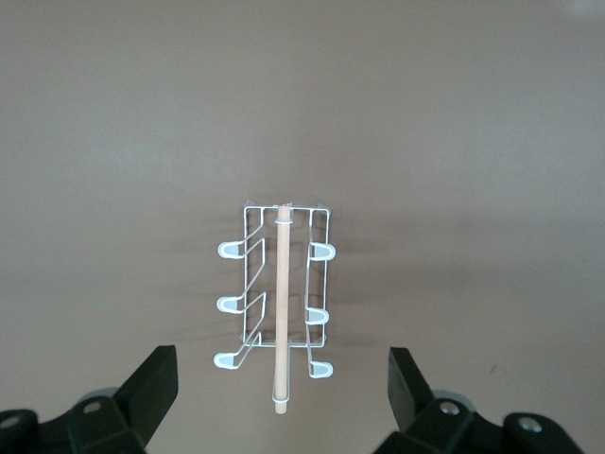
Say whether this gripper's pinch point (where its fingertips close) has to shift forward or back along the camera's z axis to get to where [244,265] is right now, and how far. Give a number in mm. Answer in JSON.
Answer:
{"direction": "forward", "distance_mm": 426}

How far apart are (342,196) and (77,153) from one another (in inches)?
16.40

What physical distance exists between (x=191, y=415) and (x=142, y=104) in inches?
20.32

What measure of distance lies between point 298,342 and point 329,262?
0.15 metres

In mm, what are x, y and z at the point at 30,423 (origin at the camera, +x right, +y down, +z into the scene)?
(-72, 50, 95)

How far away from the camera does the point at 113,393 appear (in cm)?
11.4

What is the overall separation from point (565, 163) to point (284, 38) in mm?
486

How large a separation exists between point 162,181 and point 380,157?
343mm

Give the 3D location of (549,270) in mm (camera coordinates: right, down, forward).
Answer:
(407, 65, 605)

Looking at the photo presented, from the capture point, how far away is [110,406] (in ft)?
0.35

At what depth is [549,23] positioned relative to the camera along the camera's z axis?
0.55m

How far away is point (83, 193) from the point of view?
56.9cm

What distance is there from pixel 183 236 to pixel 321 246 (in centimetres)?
26.3

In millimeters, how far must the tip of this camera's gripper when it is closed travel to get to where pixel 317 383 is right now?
499

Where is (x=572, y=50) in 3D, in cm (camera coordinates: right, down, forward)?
(41.0, -27.7, 55.9)

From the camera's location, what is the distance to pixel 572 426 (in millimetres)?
643

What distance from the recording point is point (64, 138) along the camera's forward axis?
0.56 m

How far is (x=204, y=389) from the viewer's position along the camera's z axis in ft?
2.02

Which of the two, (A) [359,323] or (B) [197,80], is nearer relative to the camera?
(B) [197,80]

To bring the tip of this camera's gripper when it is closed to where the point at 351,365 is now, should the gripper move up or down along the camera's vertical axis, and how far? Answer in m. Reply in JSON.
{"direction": "down", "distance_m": 0.165}

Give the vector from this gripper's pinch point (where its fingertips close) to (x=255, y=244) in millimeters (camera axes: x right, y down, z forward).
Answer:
(-68, -41, 412)

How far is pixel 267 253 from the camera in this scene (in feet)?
1.93

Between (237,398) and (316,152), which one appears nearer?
(316,152)

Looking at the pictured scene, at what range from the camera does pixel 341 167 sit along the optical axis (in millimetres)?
574
